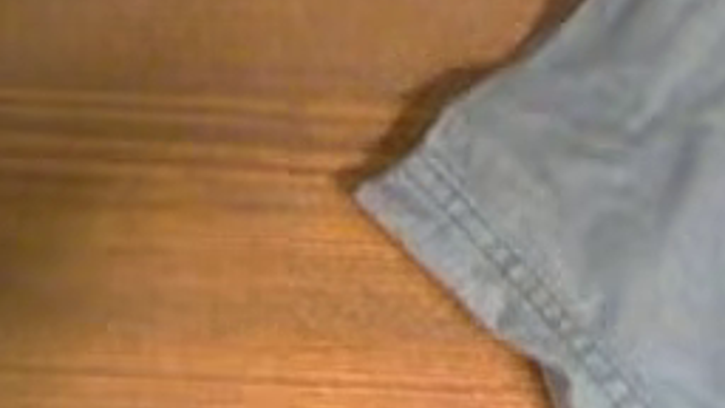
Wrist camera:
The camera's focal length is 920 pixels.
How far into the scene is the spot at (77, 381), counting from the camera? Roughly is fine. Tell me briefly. 30 centimetres, roughly.
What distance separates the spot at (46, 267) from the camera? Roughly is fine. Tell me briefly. Roughly 31 centimetres.
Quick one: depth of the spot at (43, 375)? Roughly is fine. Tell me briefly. It's 30 centimetres away.
